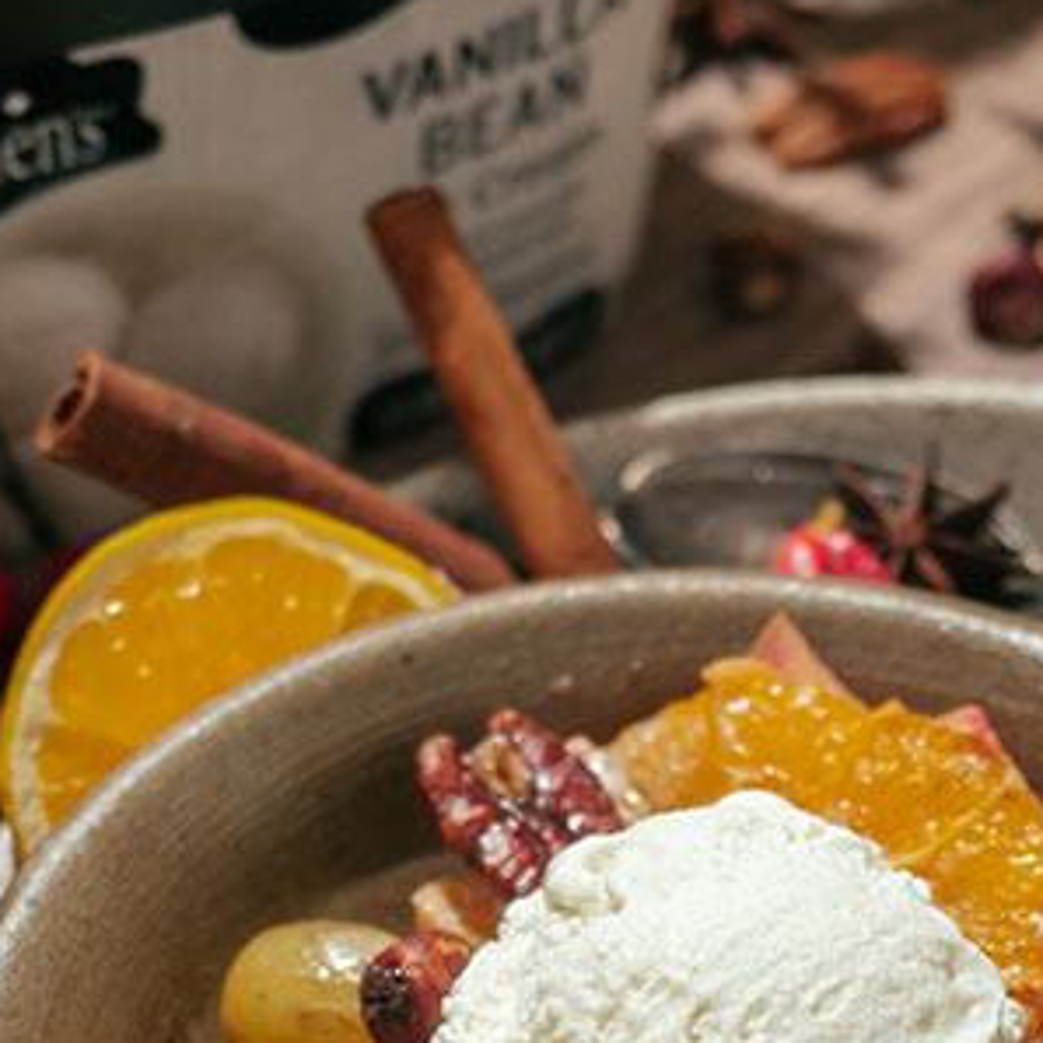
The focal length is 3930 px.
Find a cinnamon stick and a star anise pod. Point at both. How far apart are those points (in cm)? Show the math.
Cinnamon stick: pixel (232, 463), depth ~ 44.8 cm
Star anise pod: pixel (932, 530), depth ~ 47.0 cm
Gap in the image plane ~ 8.2 cm
Depth gap = 47.0 - 44.8 = 2.2 cm
Straight-line distance = sqrt(gap in the image plane**2 + depth gap**2) = sqrt(8.2**2 + 2.2**2) = 8.5 cm
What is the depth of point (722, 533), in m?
0.482
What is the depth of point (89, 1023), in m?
0.386
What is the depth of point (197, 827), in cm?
40.0
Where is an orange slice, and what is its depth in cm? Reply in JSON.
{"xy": [887, 803], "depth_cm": 38.9}
